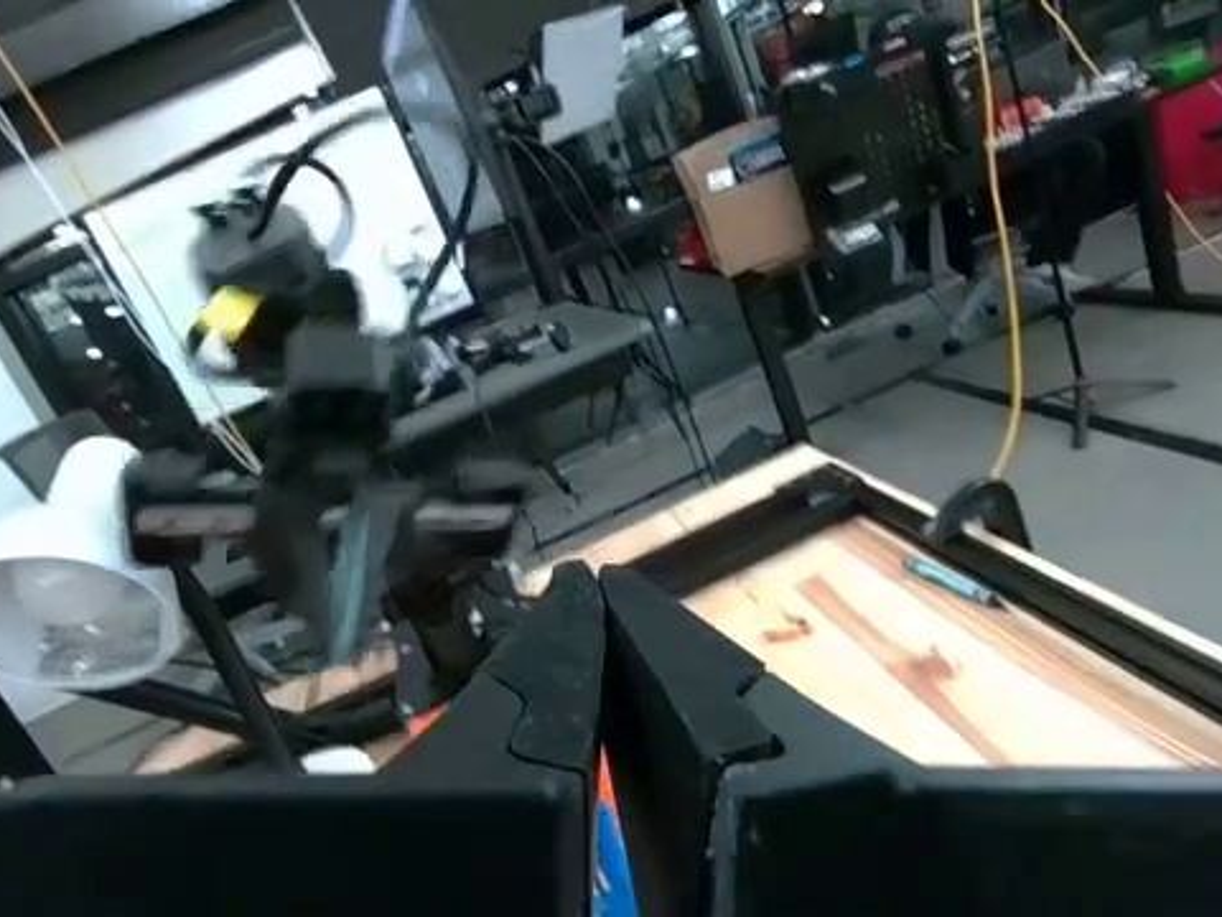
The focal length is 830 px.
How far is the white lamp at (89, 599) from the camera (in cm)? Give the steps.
Real size ≈ 12.8 cm
Edges: (10, 516), (156, 669)
Size in the image = sqrt((156 - 10)^2 + (669 - 516)^2) = 211 px
Depth = focal length * real size / size in the image = 830 * 12.8 / 211 = 50.4 cm
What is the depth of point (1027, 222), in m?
2.717
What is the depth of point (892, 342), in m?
3.539
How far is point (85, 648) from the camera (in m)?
0.519
